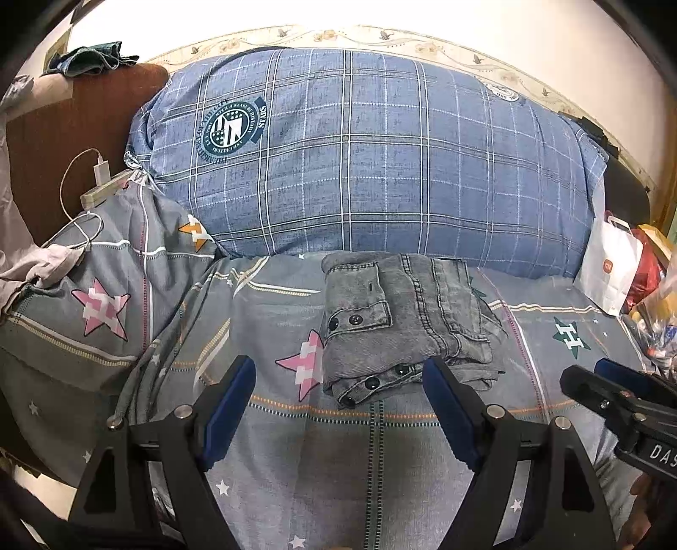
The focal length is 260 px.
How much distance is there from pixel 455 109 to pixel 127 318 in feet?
2.290

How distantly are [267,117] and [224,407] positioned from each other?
51.3cm

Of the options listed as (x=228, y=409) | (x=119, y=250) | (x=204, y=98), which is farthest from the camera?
(x=204, y=98)

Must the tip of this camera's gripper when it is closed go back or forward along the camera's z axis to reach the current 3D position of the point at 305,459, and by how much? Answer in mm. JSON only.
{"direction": "forward", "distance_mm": 84}

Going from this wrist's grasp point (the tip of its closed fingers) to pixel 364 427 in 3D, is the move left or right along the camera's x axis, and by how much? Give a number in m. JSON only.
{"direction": "right", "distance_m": 0.028}

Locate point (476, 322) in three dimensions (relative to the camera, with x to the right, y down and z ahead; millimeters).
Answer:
(180, 42, 300)

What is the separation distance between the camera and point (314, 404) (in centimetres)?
26.1

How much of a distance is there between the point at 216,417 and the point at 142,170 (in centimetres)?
64.5

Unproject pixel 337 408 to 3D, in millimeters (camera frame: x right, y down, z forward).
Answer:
(0, 127, 259)

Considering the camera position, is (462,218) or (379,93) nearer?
(379,93)

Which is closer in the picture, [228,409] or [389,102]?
[228,409]

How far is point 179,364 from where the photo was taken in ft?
0.940

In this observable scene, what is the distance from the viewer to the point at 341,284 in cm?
31.8

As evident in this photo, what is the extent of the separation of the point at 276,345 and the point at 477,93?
2.113ft

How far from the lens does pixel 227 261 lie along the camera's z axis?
499mm

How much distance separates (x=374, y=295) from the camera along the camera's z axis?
29.5 centimetres

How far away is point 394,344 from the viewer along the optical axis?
0.248 meters

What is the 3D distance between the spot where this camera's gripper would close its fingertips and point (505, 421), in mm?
87

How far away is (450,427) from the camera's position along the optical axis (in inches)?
3.12

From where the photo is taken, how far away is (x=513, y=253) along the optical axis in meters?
0.503

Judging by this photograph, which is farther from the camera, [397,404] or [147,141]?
[147,141]

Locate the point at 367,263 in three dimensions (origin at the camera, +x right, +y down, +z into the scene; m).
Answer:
(0.040, -0.035, 0.346)

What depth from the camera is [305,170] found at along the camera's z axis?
0.453m

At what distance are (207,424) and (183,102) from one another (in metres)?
0.621

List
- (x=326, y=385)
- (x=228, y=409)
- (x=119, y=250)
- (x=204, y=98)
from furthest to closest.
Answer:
(x=204, y=98)
(x=119, y=250)
(x=326, y=385)
(x=228, y=409)

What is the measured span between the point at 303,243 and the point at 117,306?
36.1 cm

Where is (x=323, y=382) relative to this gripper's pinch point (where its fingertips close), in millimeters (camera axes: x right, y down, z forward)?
(-16, 70, 151)
